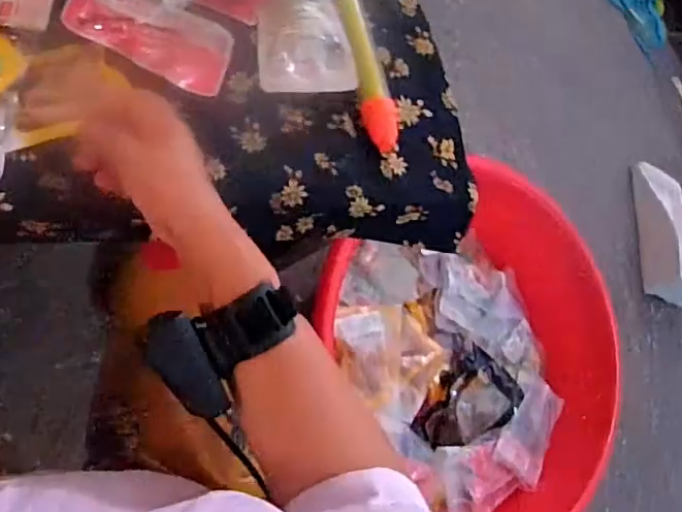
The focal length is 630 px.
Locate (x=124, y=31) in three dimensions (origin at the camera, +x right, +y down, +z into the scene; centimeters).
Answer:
(-16.2, -17.8, 45.5)

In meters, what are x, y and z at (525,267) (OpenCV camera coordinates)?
(0.354, 0.022, 1.160)

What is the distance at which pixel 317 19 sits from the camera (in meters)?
0.535

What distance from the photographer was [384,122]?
21.42 inches

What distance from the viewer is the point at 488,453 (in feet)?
3.342

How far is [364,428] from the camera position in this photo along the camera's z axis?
392mm

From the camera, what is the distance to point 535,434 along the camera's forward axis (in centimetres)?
108.2

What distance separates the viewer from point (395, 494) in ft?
1.152

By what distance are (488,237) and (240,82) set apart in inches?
31.21

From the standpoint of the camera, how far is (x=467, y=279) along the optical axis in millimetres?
1079

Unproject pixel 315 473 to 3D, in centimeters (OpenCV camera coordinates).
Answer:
(-1.0, 13.4, 38.3)

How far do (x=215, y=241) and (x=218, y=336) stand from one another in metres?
0.057

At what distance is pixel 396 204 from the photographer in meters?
0.558

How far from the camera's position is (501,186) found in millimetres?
1172
